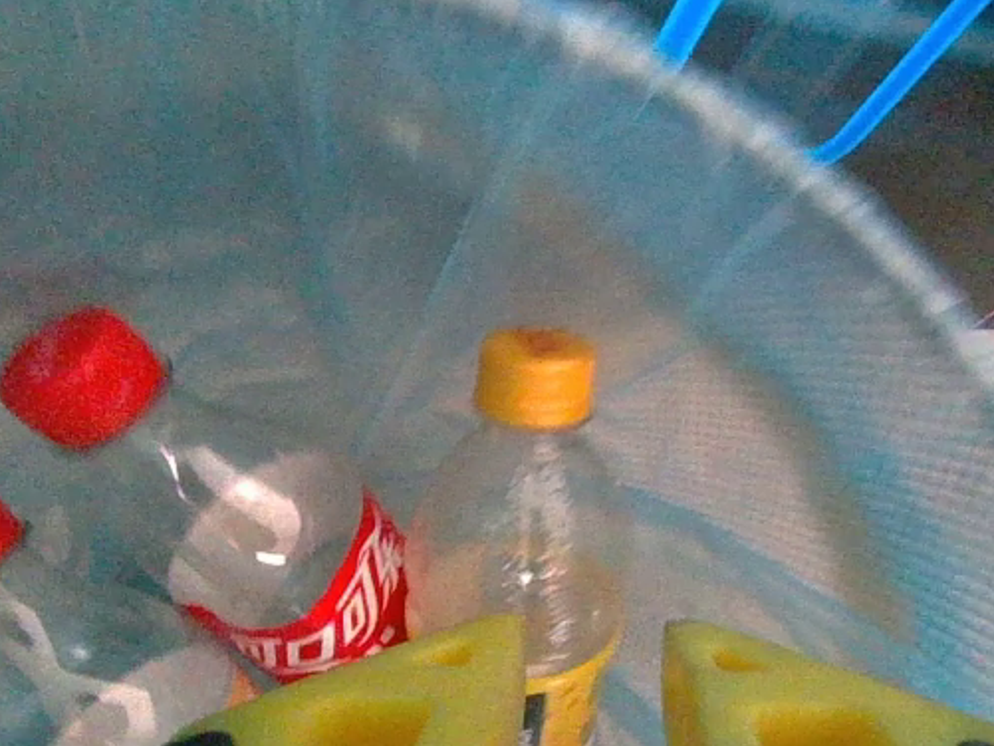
Starting at the orange-capped bottle at <536, 516> in the picture, which horizontal direction leads away from the red-capped bottle at <245, 536>, right or left? -> right
For the red-capped bottle at <245, 536> to have a larger x coordinate than the orange-capped bottle at <536, 516>, which way must the x-axis increase across the image: right or left? -> left
